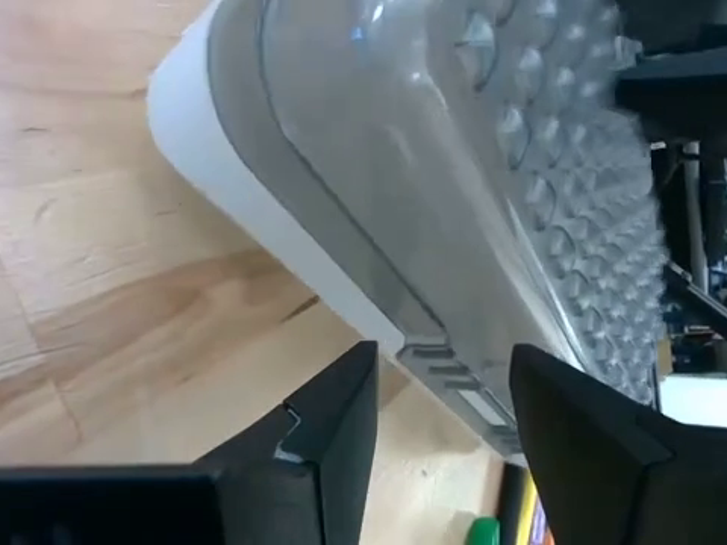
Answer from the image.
The distance between the lens and the surface at (329, 515) is 2.5 inches.
Along the camera's viewing axis, the surface at (561, 489) is 3.1 inches out.
Between the surface at (580, 495) and the surface at (205, 507), the one that comes first in depth is the surface at (205, 507).
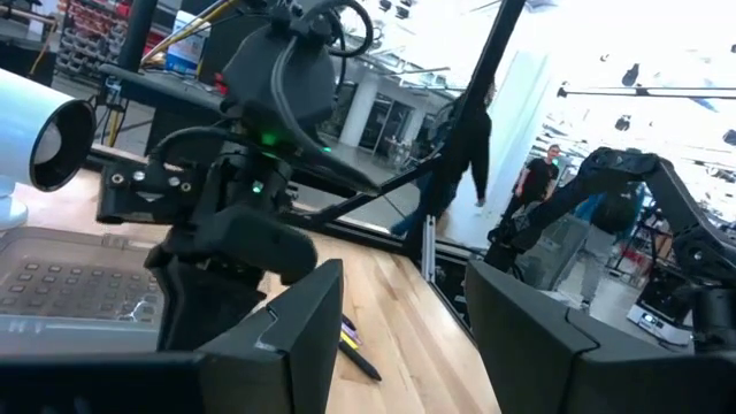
The distance between the lens and the surface at (186, 265) is 8.3 inches.
Along the camera's viewing axis, the surface at (53, 51) is 100.1 inches out.
Between the surface at (288, 24) and the surface at (538, 112), the one that comes first in depth is the surface at (288, 24).
